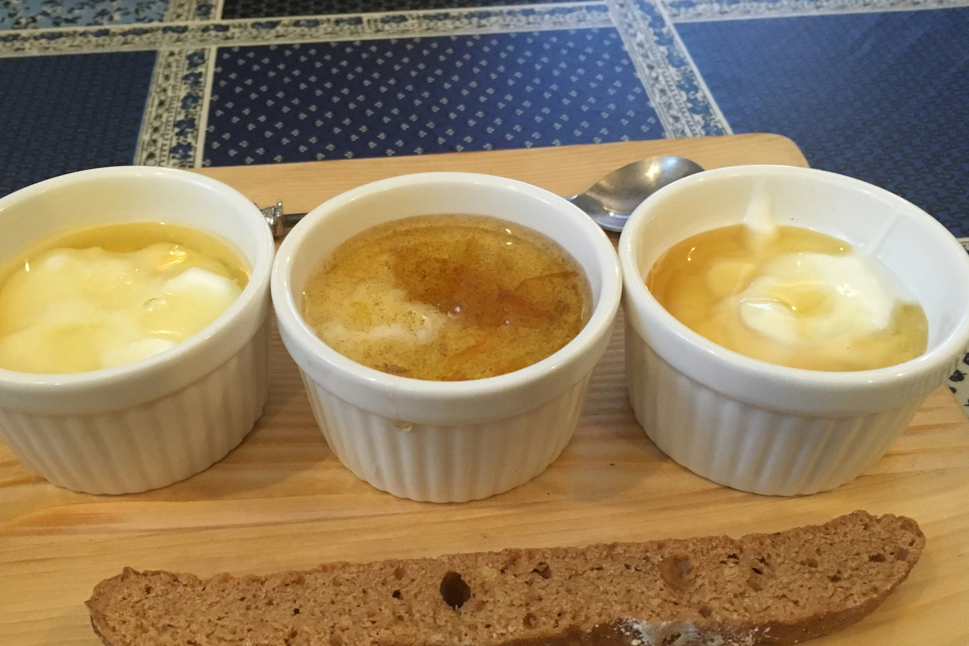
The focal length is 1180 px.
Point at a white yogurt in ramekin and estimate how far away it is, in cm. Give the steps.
Position in the image: (776, 399)
Edge pixels: (647, 430), (943, 228)
Size in the image = √((943 − 647)² + (430 − 228)²) = 358 px
True size ≈ 8.5 cm
Depth = focal length × true size ÷ size in the image = 1180 × 8.5 ÷ 358 = 28.0 cm
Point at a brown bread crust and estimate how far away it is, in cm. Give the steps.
Position in the image: (499, 605)
Edge pixels: (104, 639), (912, 564)
Size in the image = √((912 − 104)² + (639 − 564)²) = 811 px
True size ≈ 17.6 cm
Depth = focal length × true size ÷ size in the image = 1180 × 17.6 ÷ 811 = 25.6 cm
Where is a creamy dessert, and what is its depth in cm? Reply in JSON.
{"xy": [101, 298], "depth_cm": 29.2}
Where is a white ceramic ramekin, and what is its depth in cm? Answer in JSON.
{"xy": [130, 396], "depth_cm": 26.4}
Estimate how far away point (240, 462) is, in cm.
29.6
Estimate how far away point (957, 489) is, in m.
0.287
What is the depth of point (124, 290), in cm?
29.4
